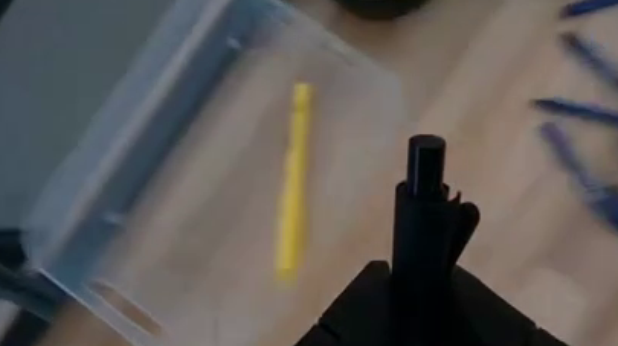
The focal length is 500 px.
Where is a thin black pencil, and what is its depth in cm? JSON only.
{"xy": [415, 256], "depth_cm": 9.3}
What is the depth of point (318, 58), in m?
0.339
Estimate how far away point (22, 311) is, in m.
0.337
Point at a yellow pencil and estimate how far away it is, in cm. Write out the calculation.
Position in the image: (290, 180)
Opposite edges: (287, 281), (300, 83)
Apparent size = √((300 - 287)² + (281 - 83)²) = 198 px
Physical size ≈ 13.5 cm
Distance from the camera = focal length · physical size / apparent size = 500 · 13.5 / 198 = 34.1 cm
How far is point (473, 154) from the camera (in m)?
0.331
